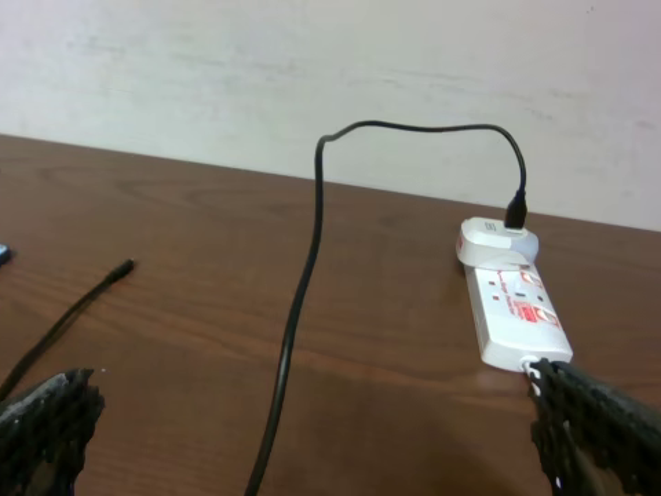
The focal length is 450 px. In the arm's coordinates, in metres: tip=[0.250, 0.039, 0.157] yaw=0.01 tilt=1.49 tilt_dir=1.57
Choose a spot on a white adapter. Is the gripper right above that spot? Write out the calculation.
White adapter: pixel (519, 329)
Going straight down, the gripper lands: below the picture
Gap right in the picture ≈ 0.171 m
Gap up in the picture ≈ 0.202 m
Picture right, in the arm's axes = (cos(yaw), sin(yaw)) = (cos(0.01), sin(0.01)) = (1.000, 0.010)
Picture up, in the arm's axes = (-sin(yaw), cos(yaw)) = (-0.010, 1.000)
Move = gap right × picture right + gap up × picture up = 0.171 × (1.000, 0.010) + 0.202 × (-0.010, 1.000) = (0.169, 0.204) m
Goal = tip + move = (0.250, 0.039) + (0.169, 0.204) = (0.419, 0.243) m
Length of the move = √(0.169² + 0.204²) = 0.265 m
Lined up (within 0.02 m)? 0.265 ≥ 0.02, so no
